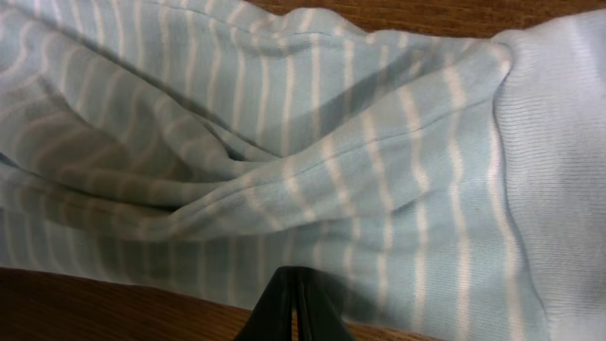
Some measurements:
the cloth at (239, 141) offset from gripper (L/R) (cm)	2.0 to the left
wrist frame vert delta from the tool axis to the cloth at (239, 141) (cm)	3.7 up
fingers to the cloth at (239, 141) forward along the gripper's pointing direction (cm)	2.5
